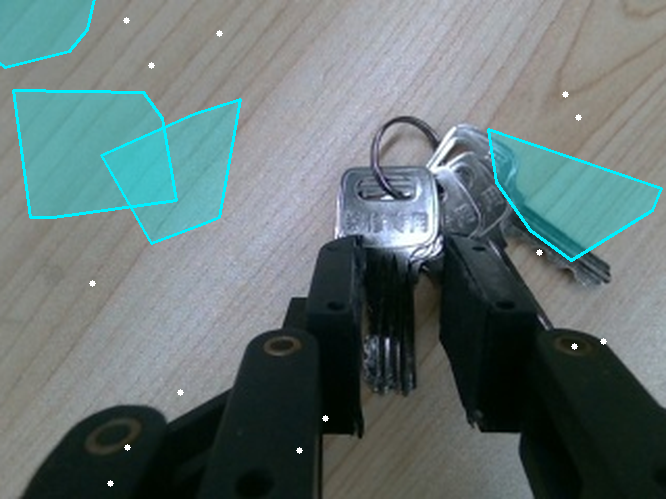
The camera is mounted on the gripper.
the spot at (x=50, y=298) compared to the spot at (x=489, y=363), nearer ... the spot at (x=489, y=363)
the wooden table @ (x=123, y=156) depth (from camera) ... 11.7 centimetres
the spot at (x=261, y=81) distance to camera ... 11.5 centimetres
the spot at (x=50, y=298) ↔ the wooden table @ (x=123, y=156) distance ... 4.0 centimetres
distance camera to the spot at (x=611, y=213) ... 10.8 centimetres
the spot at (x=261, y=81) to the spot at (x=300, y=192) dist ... 3.0 centimetres
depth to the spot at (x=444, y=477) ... 10.9 centimetres
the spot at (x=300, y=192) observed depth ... 11.4 centimetres
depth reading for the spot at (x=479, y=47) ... 11.2 centimetres
